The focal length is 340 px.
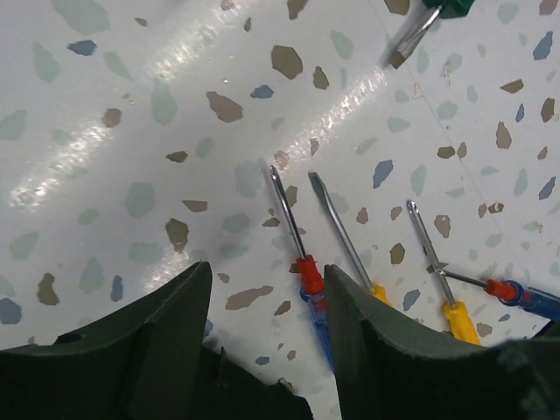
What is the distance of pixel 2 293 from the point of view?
17.5 centimetres

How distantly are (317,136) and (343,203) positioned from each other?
0.046 metres

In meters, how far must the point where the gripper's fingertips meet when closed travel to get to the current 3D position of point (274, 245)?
0.062

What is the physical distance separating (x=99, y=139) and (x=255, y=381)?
169 millimetres

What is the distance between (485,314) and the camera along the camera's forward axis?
11.10 inches

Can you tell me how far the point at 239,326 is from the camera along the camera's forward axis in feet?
0.723

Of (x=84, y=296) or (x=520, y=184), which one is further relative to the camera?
(x=520, y=184)

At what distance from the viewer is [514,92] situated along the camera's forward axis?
0.736 feet

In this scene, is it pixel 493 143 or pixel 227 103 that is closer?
pixel 227 103

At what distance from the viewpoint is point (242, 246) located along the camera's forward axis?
204 millimetres

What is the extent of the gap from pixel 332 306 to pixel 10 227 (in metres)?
0.162

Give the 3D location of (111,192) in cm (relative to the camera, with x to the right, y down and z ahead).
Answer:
(-9.0, -1.0, 17.5)

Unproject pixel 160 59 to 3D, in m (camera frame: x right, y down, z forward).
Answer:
(-0.060, -0.074, 0.163)

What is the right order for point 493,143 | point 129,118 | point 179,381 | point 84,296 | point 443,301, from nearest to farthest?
point 179,381
point 129,118
point 84,296
point 493,143
point 443,301

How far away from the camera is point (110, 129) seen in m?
0.166

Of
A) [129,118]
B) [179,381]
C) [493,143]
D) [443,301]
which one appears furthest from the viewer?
[443,301]

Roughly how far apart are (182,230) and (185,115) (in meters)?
0.063

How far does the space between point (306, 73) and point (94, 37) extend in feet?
0.338

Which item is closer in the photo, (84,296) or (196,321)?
(196,321)

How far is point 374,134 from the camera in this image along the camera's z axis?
206 millimetres

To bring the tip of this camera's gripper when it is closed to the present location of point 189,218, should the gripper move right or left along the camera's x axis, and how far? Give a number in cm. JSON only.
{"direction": "left", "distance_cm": 4.5}

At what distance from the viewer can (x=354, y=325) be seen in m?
0.086

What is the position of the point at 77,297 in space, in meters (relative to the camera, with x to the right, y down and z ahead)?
(-0.115, 0.047, 0.187)

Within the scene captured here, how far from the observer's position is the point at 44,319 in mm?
185

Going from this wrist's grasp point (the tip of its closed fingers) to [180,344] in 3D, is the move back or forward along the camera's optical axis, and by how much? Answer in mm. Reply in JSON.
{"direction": "back", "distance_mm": 46}

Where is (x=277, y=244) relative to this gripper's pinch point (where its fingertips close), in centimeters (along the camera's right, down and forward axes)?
(0.3, -0.5, 6.2)

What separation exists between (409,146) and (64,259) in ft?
0.688
